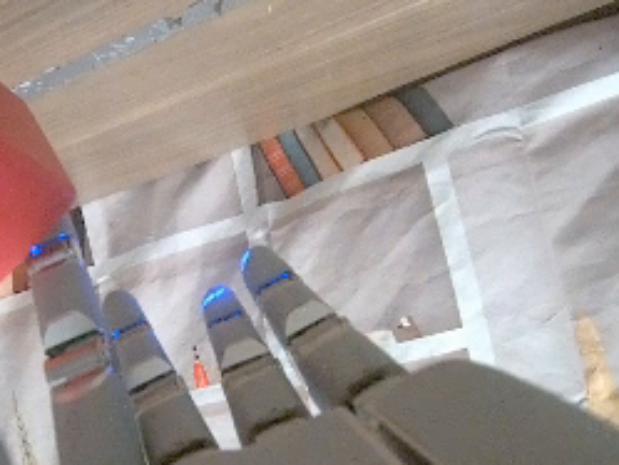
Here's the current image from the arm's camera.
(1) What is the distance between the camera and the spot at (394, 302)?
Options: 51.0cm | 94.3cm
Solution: 51.0cm
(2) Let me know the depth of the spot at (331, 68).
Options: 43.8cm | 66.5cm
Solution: 43.8cm
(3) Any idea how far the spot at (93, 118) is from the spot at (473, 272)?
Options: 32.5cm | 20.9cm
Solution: 32.5cm
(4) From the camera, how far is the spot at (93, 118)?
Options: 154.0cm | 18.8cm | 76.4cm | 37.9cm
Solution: 37.9cm
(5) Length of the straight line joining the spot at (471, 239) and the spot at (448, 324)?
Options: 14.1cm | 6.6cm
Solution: 6.6cm
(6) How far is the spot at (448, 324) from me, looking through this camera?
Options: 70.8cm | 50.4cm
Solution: 50.4cm
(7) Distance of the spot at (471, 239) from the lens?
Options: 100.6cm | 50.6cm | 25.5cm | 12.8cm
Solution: 50.6cm
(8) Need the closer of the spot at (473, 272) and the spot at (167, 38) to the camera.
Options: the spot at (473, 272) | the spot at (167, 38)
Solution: the spot at (167, 38)
